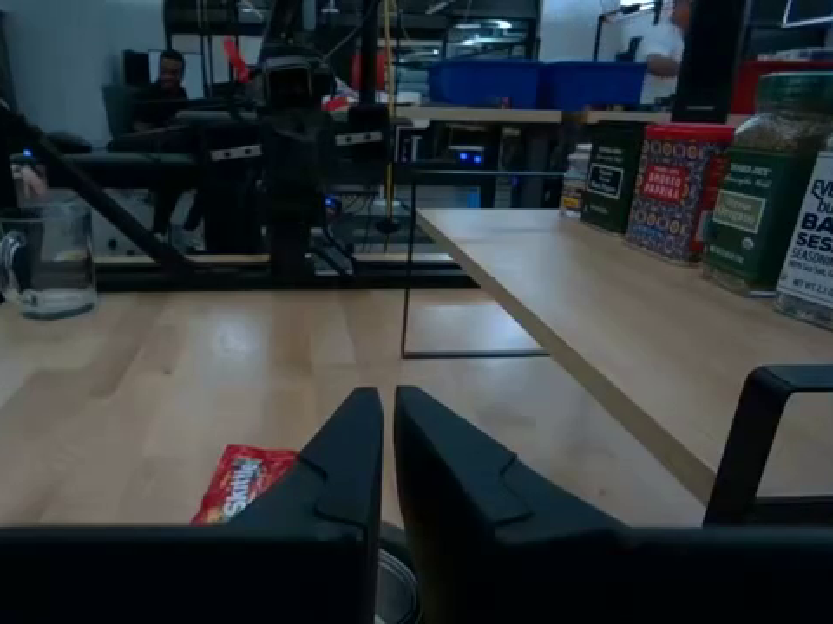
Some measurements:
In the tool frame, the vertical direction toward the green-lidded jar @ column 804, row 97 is up.
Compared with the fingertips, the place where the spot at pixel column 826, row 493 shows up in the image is lower.
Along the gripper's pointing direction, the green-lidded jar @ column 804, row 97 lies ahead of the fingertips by 18 centimeters.
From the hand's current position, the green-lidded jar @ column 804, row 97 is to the right.
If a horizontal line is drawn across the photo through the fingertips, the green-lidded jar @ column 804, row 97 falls above it.
